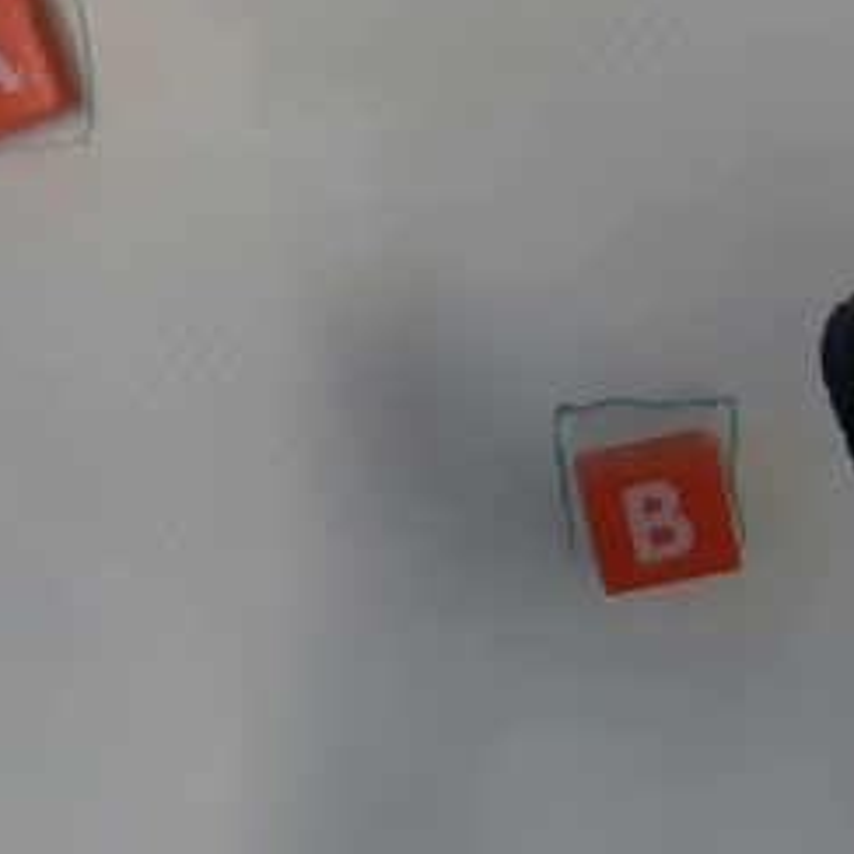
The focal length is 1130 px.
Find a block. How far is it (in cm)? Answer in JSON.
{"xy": [656, 484], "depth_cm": 24.3}
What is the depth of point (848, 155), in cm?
24.0
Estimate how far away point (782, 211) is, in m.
0.243
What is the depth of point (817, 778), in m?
0.266
